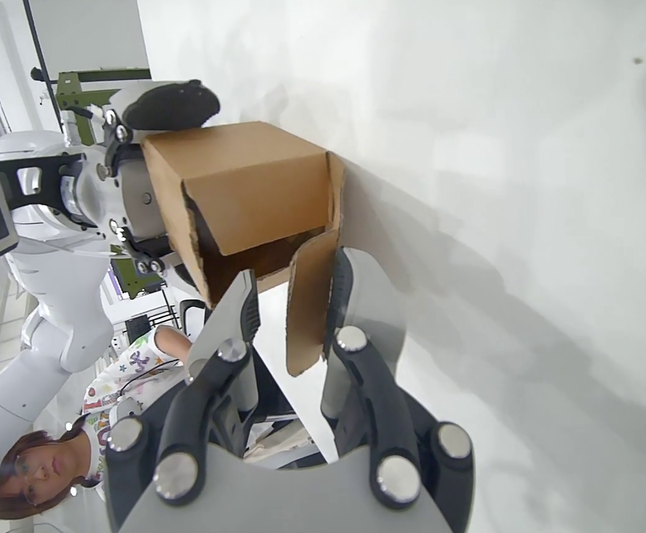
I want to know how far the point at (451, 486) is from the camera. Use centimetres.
5.8 centimetres

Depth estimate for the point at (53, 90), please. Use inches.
40.6 inches

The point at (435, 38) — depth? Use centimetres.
9.9 centimetres

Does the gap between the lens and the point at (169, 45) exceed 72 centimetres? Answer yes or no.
No

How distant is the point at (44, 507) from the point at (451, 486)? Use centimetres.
99.7 centimetres

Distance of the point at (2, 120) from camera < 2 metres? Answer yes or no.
No

